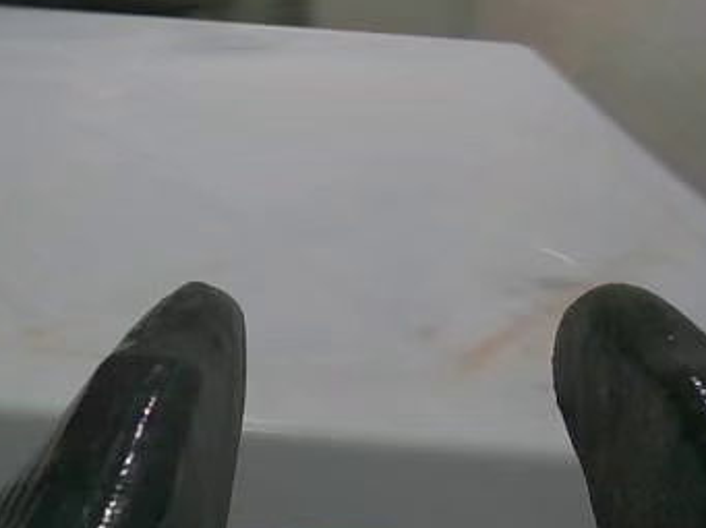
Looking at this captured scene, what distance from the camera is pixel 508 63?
2.680 feet

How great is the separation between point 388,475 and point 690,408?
156 millimetres

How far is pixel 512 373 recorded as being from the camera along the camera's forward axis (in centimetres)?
25.3

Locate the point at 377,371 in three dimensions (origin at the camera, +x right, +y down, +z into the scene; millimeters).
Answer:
(7, 31, 246)

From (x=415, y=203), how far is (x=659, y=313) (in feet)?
1.027

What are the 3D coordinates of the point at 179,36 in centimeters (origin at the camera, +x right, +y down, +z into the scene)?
(-16.8, -22.0, 81.5)

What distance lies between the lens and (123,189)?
38.8cm

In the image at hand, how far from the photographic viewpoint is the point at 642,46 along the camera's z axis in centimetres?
89.0

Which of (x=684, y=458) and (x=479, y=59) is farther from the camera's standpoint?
(x=479, y=59)

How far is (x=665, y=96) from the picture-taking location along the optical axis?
2.745 ft

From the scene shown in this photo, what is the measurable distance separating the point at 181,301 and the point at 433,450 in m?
0.138

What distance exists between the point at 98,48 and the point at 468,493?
0.626 metres

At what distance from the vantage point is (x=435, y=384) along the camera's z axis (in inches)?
9.54

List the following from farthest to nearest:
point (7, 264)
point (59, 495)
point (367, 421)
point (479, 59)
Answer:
point (479, 59), point (7, 264), point (367, 421), point (59, 495)

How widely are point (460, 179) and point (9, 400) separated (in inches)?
11.21

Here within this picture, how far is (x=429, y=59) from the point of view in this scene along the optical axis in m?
0.806

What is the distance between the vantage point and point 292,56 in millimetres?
772

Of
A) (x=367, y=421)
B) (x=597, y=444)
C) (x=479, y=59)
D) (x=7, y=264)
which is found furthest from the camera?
(x=479, y=59)

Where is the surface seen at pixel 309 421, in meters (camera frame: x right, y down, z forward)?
(-0.011, 0.041, 0.219)

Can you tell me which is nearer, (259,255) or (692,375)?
(692,375)

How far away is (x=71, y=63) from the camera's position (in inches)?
26.72

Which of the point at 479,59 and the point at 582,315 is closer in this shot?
the point at 582,315
